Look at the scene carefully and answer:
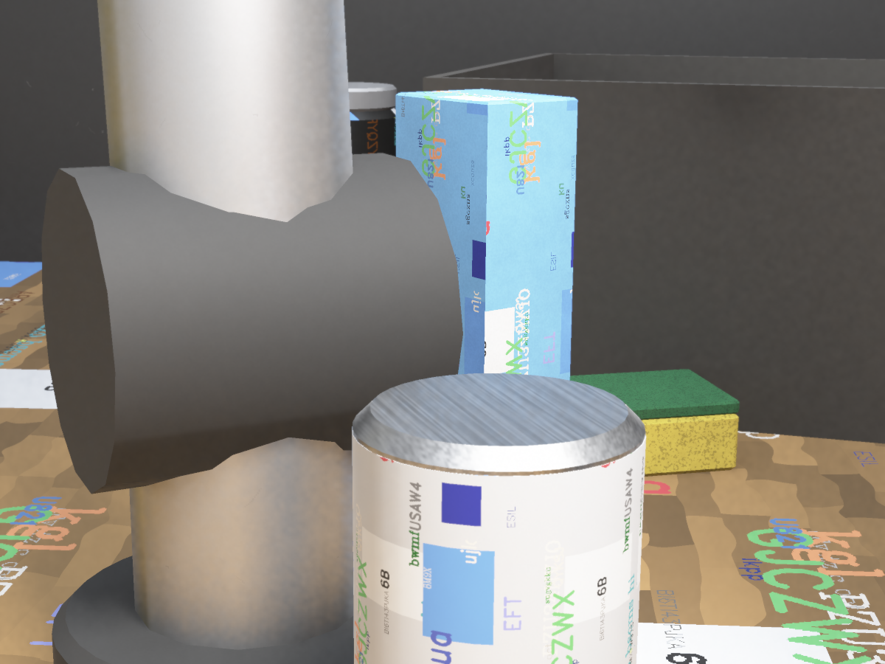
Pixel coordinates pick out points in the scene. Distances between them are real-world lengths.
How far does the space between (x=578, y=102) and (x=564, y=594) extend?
0.434m

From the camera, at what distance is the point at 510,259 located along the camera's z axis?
0.475m

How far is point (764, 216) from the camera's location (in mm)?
688

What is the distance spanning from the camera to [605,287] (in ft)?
2.352

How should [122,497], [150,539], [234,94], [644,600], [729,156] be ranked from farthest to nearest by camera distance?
[729,156]
[122,497]
[644,600]
[150,539]
[234,94]

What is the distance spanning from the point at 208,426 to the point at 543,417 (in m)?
0.099

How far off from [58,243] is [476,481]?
0.164m

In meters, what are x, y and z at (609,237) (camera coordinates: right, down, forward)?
(0.083, -0.047, 0.711)

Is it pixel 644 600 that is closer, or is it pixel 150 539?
pixel 150 539

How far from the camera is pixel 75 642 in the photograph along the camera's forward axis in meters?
0.402

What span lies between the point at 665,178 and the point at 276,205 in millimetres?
357

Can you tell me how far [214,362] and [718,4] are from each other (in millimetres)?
930

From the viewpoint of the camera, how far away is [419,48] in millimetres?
1225

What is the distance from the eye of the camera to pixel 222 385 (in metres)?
0.366

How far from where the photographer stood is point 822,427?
2.306ft

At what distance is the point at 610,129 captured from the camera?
0.699 meters

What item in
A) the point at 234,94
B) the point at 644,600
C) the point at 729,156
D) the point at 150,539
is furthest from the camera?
the point at 729,156

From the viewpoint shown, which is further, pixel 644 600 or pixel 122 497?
pixel 122 497

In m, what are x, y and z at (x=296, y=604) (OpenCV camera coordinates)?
(-0.041, 0.076, 0.399)

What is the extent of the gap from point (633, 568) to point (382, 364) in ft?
0.327

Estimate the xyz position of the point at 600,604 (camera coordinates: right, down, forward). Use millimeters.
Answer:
(34, 58, 307)

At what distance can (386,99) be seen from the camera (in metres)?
0.947

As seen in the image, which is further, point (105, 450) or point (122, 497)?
point (122, 497)
